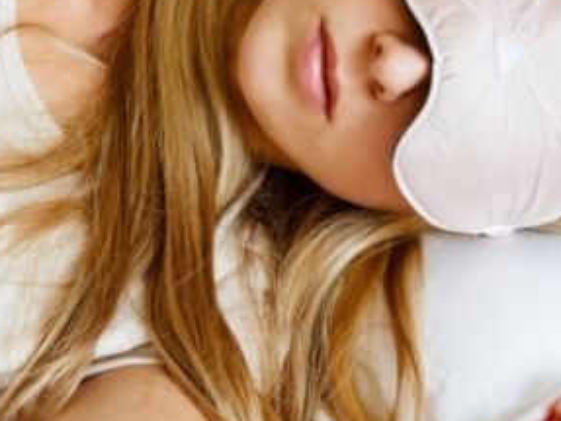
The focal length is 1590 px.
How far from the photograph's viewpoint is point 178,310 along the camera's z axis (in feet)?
3.79

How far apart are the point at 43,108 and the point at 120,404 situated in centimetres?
24

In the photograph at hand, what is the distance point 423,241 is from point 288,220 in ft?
0.38

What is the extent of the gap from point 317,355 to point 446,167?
0.19m

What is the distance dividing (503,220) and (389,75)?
0.47 ft

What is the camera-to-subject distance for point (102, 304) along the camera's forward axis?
116 centimetres

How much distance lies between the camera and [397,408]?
1131 mm

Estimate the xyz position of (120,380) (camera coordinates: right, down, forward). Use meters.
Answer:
(-0.12, 0.12, 1.15)

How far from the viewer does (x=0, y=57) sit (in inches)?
47.0

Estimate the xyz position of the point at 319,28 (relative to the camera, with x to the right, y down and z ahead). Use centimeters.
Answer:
(3, -13, 112)

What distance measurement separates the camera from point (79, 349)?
1133mm

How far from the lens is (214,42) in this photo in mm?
1221

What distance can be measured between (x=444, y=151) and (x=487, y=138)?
0.10ft

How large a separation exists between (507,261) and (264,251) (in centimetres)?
19

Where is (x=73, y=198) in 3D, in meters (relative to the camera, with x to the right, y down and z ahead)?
(-0.16, -0.01, 1.20)

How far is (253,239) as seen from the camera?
48.3 inches

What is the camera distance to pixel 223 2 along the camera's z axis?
1.23 meters

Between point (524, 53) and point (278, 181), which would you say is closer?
point (524, 53)

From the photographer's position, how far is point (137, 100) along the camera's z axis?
1216 mm
